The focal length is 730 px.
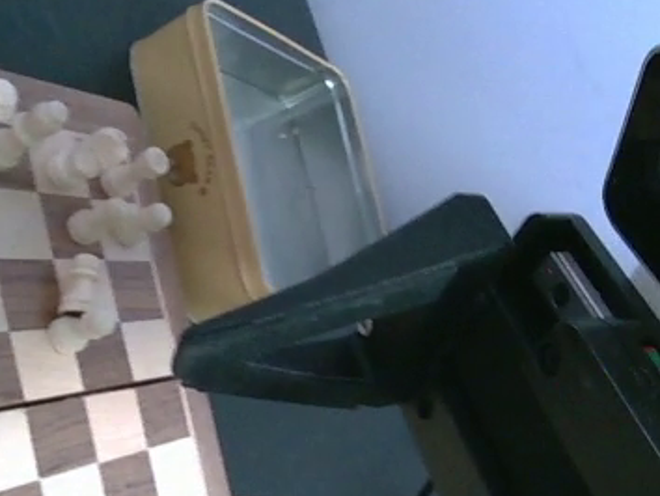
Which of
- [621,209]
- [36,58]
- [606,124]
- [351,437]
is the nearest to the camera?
[621,209]

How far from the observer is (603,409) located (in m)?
0.15

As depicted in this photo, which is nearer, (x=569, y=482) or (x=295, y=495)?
(x=569, y=482)

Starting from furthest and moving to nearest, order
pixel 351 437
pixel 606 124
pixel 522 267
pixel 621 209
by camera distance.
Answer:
pixel 606 124 > pixel 351 437 > pixel 522 267 > pixel 621 209

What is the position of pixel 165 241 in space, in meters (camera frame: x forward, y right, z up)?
(0.370, -0.084, 0.003)

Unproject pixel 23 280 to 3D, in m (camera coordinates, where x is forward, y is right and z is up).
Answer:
(0.282, -0.123, -0.013)

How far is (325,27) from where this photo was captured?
0.76m

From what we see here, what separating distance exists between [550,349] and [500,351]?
19 millimetres

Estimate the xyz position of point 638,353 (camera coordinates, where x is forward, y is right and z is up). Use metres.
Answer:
(0.159, 0.064, -0.022)

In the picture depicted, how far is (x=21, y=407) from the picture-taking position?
263 mm

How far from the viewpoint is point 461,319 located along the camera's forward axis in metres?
0.19

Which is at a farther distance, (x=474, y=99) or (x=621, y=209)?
(x=474, y=99)

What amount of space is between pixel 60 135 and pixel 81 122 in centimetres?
1.8

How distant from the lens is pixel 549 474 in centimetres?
17.2

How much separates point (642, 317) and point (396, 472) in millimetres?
439

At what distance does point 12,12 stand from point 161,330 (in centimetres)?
17.6

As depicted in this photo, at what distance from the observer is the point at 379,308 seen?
0.16 metres

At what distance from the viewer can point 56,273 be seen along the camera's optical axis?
300 mm

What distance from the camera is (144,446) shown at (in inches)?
12.29

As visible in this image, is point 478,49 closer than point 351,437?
No

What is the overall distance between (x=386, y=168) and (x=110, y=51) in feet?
1.25

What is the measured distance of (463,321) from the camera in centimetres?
19.0

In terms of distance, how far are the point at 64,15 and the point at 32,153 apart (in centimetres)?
12.1
